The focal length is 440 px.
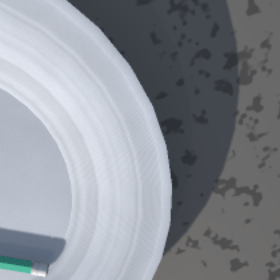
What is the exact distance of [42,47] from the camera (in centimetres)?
18.5

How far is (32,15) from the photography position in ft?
0.584

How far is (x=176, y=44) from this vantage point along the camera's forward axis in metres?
0.206

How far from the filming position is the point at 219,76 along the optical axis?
212 mm

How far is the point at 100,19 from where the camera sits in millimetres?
199

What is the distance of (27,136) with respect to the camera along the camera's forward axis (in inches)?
8.05

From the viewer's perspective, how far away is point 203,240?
0.774ft

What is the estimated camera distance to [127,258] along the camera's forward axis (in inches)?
8.47
